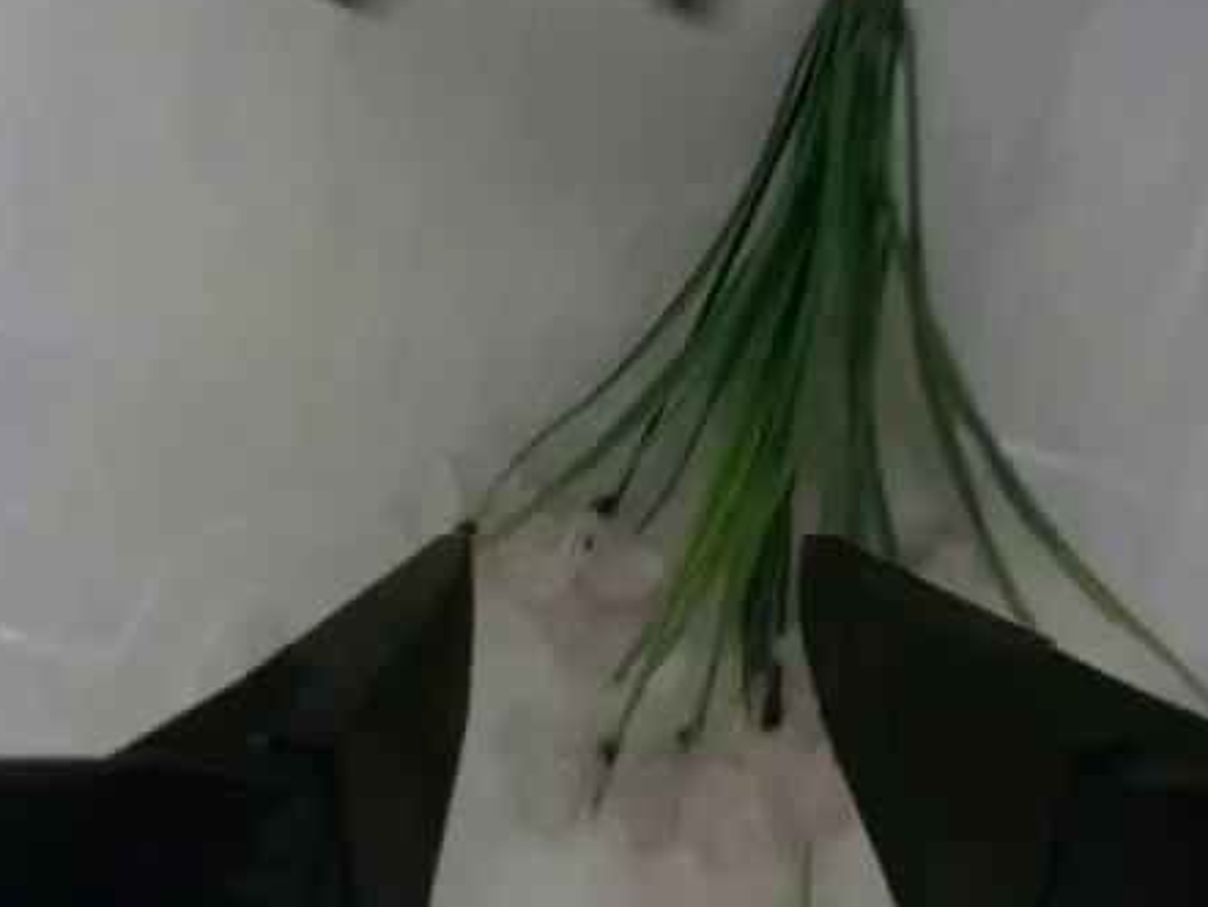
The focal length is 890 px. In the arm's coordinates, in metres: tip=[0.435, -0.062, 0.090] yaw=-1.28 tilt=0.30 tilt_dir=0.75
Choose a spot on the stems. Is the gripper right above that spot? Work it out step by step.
Stems: at (790, 357)
Where the gripper would land: (661, 474)
Gap right in the image ≈ 0.028 m
Gap up in the image ≈ 0.026 m
Image right, in the arm's axes = (cos(yaw), sin(yaw)) = (cos(-1.28), sin(-1.28)) = (0.287, -0.958)
Image up, in the arm's axes = (-sin(yaw), cos(yaw)) = (0.958, 0.287)
Move = gap right × image right + gap up × image up = 0.028 × (0.287, -0.958) + 0.026 × (0.958, 0.287) = (0.033, -0.019) m
Goal = tip + move = (0.435, -0.062) + (0.033, -0.019) = (0.468, -0.081) m
Distance to move = √(0.033² + (-0.019)²) = 0.038 m
Lined up (within 0.02 m)? 0.038 ≥ 0.02, so no
